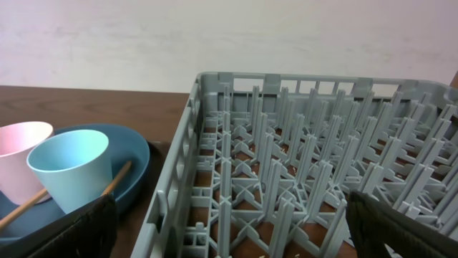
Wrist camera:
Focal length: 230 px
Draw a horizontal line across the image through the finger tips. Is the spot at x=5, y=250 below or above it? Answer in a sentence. The spot at x=5, y=250 appears below the finger tips in the image.
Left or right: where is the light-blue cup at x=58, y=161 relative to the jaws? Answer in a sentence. With respect to the fingers, the light-blue cup at x=58, y=161 is located on the left.
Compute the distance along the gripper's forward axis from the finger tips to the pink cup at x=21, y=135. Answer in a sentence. The along-axis distance from the fingertips to the pink cup at x=21, y=135 works out to 18.8 cm.
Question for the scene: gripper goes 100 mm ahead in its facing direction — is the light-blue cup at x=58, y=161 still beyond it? Yep
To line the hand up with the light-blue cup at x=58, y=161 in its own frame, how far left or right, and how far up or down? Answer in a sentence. The alignment correction needed for the light-blue cup at x=58, y=161 in the gripper's frame is 20.0 cm to the left and 7.8 cm down.
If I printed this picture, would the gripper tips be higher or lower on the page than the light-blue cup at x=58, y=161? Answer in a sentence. In the picture, the gripper tips appear lower than the light-blue cup at x=58, y=161.
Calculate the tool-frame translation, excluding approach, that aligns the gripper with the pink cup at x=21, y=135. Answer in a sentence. The alignment correction needed for the pink cup at x=21, y=135 in the tool frame is 26.2 cm to the left and 5.8 cm down.
